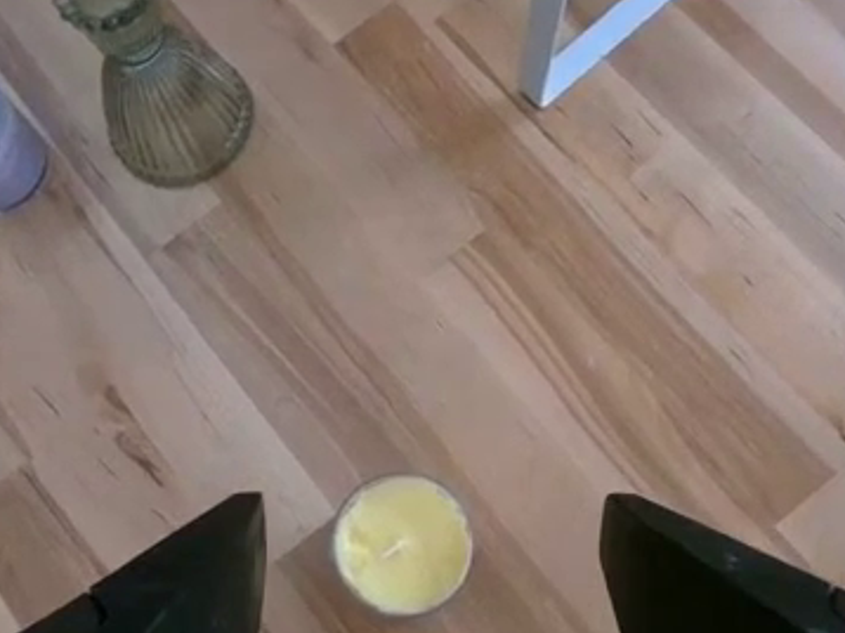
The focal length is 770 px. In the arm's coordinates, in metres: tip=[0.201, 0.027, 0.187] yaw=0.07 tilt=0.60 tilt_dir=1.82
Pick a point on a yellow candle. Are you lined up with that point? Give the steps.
Yellow candle: at (400, 523)
Spot straight below the gripper: (464, 550)
Gap right in the image ≈ -0.023 m
Gap up in the image ≈ 0.011 m
Image right, in the arm's axes = (cos(yaw), sin(yaw)) = (cos(0.07), sin(0.07)) = (0.998, 0.070)
Image up, in the arm's axes = (-sin(yaw), cos(yaw)) = (-0.070, 0.998)
Move = gap right · image right + gap up · image up = -0.023 · (0.998, 0.070) + 0.011 · (-0.070, 0.998) = (-0.024, 0.009) m
Target = tip + move = (0.201, 0.027) + (-0.024, 0.009) = (0.177, 0.036) m
Length of the move = √((-0.024)² + 0.009²) = 0.026 m
Lined up (within 0.02 m)? 0.026 ≥ 0.02, so no
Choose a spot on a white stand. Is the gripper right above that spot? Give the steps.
White stand: at (558, 79)
Spot straight below the gripper: (464, 550)
Gap right in the image ≈ 0.048 m
Gap up in the image ≈ 0.211 m
Image right, in the arm's axes = (cos(yaw), sin(yaw)) = (cos(0.07), sin(0.07)) = (0.998, 0.070)
Image up, in the arm's axes = (-sin(yaw), cos(yaw)) = (-0.070, 0.998)
Move = gap right · image right + gap up · image up = 0.048 · (0.998, 0.070) + 0.211 · (-0.070, 0.998) = (0.033, 0.214) m
Target = tip + move = (0.201, 0.027) + (0.033, 0.214) = (0.234, 0.241) m
Length of the move = √(0.033² + 0.214²) = 0.217 m
Lined up (within 0.02 m)? 0.217 ≥ 0.02, so no
